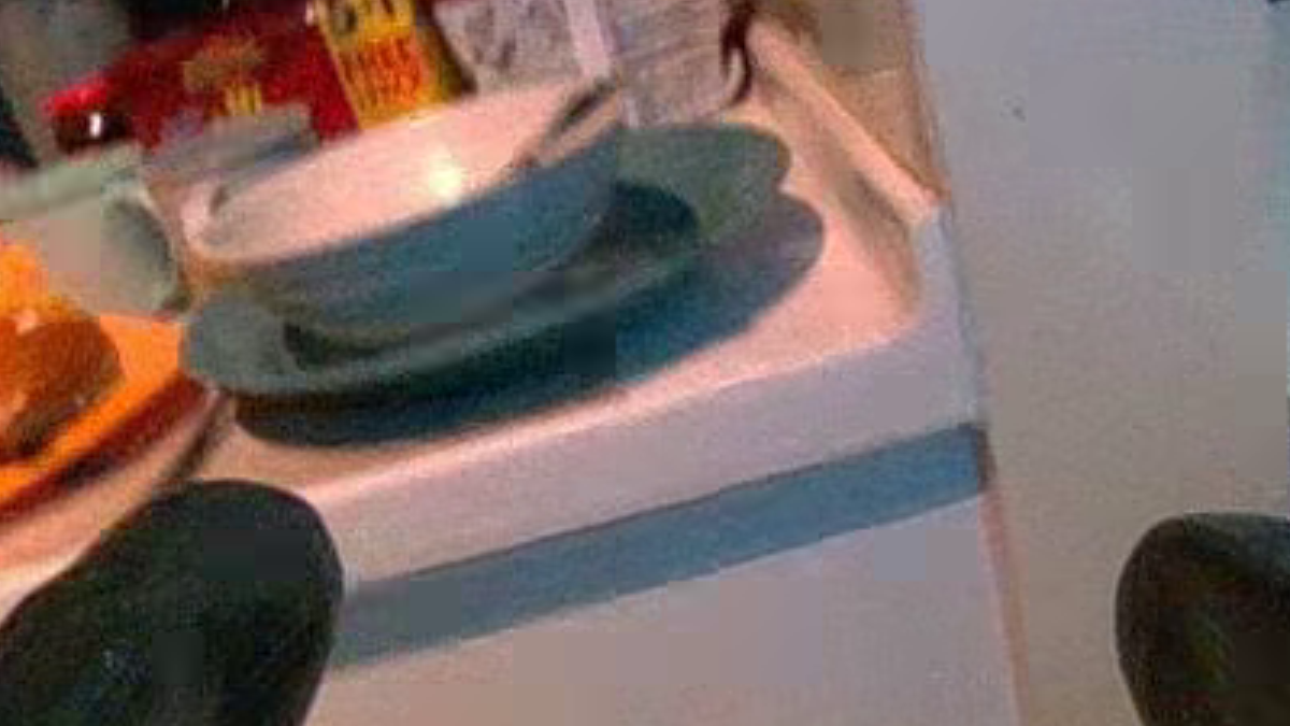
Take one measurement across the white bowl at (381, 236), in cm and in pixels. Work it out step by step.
Physical size ≈ 12.4 cm
Endpoints: (240, 283), (617, 159)
Size in the image = √((617 − 240)² + (283 − 159)²) = 397 px
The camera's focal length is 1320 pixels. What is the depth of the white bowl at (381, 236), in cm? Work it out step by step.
Distance from the camera = focal length × physical size / size in the image = 1320 × 12.4 / 397 = 41.2 cm
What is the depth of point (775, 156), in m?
0.45
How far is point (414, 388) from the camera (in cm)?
41.7
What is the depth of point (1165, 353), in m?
0.38
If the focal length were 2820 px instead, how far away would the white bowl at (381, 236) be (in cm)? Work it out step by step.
Distance from the camera = focal length × physical size / size in the image = 2820 × 12.4 / 397 = 88.1 cm
